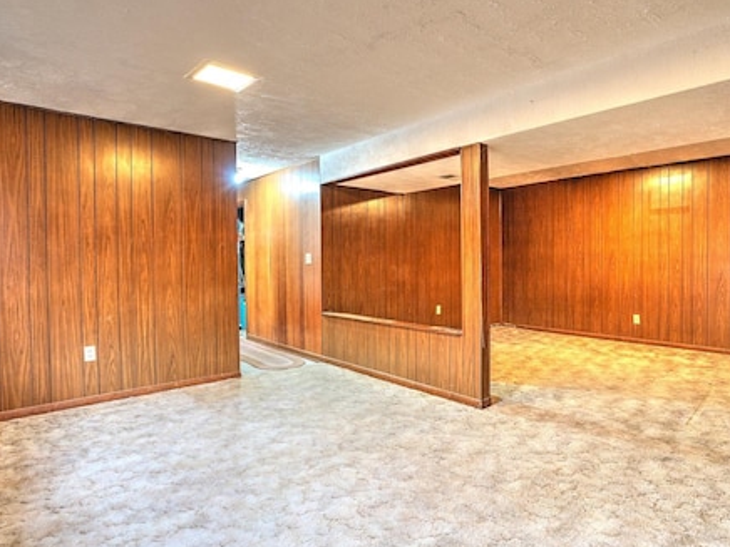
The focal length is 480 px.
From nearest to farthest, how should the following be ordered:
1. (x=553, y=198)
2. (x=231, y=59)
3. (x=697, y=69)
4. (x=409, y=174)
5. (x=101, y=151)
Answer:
(x=697, y=69), (x=231, y=59), (x=101, y=151), (x=409, y=174), (x=553, y=198)

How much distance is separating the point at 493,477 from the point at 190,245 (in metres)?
3.29

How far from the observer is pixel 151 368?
4.29 metres

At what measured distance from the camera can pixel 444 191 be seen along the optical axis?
6.95m

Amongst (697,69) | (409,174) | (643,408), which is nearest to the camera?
(697,69)

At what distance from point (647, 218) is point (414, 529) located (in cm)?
526

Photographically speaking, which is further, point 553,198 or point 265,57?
point 553,198

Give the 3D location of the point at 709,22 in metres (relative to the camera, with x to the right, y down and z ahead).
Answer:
(1.69, -1.23, 2.16)

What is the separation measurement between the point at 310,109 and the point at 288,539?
111 inches

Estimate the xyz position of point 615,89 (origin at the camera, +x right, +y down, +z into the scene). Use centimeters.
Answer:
(146, -107, 262)

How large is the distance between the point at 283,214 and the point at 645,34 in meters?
4.52

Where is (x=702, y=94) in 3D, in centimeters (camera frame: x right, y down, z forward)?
(181, -96, 237)

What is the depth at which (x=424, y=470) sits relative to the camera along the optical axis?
8.34ft

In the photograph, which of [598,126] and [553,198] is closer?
[598,126]

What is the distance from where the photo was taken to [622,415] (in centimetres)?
326

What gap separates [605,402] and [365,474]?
213 cm

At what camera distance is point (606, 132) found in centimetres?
313

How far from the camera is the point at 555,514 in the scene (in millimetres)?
2058

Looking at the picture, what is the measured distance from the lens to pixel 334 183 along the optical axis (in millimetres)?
5293

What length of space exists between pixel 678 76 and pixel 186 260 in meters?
3.96

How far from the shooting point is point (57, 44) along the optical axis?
8.61 feet

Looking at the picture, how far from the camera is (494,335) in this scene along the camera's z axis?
663 centimetres

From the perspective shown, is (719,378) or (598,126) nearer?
(598,126)
